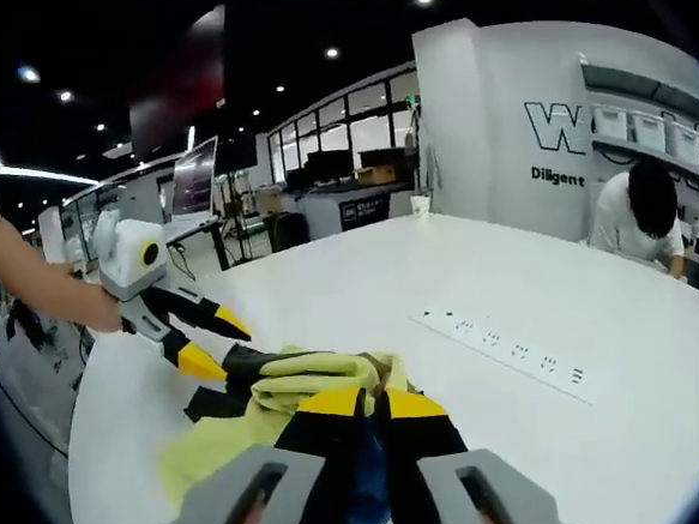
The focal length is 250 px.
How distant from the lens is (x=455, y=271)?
1.286ft

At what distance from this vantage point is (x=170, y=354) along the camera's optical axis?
0.596ft

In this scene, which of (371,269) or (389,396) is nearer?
(389,396)

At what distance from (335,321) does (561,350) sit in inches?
11.17

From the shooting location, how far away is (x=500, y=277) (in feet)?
1.10

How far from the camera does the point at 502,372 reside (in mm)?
183

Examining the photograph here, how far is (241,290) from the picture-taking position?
1.747 feet

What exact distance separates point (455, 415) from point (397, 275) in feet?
0.95

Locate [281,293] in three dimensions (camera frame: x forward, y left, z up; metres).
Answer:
(0.469, 0.131, -0.059)

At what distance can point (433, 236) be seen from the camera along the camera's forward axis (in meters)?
0.59

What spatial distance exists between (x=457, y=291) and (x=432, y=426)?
290mm

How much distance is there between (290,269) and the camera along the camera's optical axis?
0.59m

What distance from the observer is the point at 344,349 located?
27.7cm

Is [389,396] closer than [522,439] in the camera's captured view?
Yes

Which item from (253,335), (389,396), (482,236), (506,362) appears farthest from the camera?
(482,236)

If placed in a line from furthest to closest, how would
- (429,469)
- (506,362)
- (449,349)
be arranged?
(449,349), (506,362), (429,469)

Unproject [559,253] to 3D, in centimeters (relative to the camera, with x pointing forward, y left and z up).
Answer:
(35.0, -38.8, 2.1)

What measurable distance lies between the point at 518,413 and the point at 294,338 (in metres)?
0.28

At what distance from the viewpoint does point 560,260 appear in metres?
0.33

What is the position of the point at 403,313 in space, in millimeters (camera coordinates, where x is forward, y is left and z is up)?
(318, -70, -67)

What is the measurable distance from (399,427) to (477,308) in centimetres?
25.7

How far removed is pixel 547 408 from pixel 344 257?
50.3 cm
